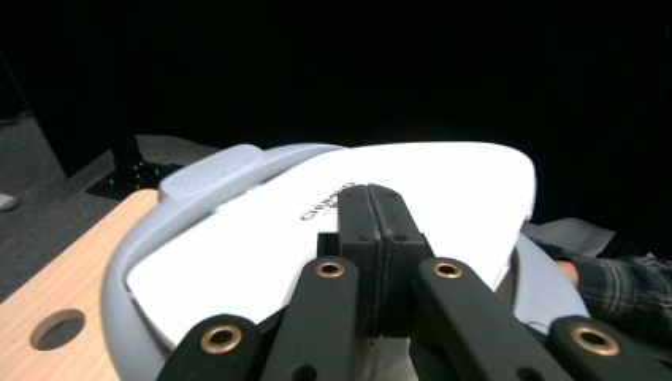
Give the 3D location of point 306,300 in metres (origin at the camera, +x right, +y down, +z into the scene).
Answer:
(-0.005, 0.020, 0.063)

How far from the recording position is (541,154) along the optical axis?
1.177 m

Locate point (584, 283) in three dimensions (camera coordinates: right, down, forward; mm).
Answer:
(275, 103, 374)

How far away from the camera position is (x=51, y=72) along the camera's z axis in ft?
3.897

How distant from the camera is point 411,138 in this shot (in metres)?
1.266

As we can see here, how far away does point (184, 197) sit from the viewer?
6.72 inches

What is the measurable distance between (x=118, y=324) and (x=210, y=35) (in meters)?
1.322

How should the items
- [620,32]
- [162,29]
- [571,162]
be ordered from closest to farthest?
[620,32], [571,162], [162,29]

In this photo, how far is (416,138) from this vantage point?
126.0cm

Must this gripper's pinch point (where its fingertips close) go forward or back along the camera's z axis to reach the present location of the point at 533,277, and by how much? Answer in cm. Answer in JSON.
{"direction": "forward", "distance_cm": 4.9}

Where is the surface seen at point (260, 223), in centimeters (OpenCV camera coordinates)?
(-3.2, 1.5, 15.1)

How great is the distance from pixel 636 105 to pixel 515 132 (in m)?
0.325

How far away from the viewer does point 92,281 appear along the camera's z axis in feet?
1.402

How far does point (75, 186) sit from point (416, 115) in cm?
153.3

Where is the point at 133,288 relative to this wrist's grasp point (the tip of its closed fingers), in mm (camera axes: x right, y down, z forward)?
(-81, 28, 8)

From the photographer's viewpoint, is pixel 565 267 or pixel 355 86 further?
pixel 355 86

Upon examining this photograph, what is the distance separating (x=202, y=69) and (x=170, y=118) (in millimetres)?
329

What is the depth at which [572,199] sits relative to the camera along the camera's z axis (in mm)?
1249

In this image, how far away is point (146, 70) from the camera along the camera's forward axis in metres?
1.399

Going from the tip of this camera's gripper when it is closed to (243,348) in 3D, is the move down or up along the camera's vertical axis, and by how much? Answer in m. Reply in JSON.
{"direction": "down", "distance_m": 0.018}

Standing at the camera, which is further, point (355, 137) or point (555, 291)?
point (355, 137)

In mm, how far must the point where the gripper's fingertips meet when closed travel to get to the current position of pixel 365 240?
28

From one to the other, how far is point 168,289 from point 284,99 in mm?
1267

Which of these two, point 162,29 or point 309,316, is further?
point 162,29

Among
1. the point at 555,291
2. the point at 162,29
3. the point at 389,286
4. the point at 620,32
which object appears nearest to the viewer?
the point at 389,286

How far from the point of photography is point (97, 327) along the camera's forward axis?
1.248ft

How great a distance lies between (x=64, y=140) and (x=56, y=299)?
3.820 ft
